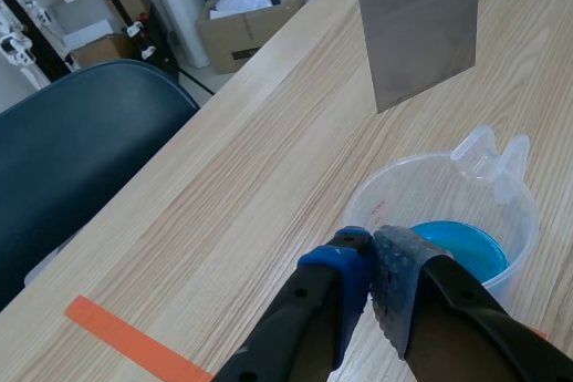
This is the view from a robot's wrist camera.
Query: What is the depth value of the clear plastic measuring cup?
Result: 244 millimeters
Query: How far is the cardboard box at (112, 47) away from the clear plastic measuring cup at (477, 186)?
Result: 2028 millimeters
